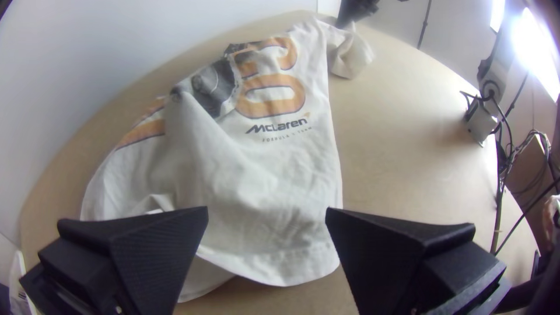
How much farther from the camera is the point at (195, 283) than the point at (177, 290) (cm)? 8.1 centimetres
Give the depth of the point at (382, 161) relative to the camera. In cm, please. 22.1 centimetres
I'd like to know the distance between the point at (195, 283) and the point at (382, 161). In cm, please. 24.8 centimetres
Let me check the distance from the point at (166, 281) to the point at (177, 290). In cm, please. 1.2 centimetres
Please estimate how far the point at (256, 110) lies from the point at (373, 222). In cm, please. 18.2 centimetres
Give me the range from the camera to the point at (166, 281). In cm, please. 6.2 centimetres
